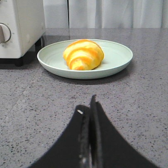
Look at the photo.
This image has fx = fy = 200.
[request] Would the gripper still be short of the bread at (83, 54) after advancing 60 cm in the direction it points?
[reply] Nope.
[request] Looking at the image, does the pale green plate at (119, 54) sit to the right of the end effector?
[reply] Yep.
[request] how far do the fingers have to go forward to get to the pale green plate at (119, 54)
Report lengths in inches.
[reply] 13.4 in more.
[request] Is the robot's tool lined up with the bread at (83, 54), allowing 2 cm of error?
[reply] Nope.
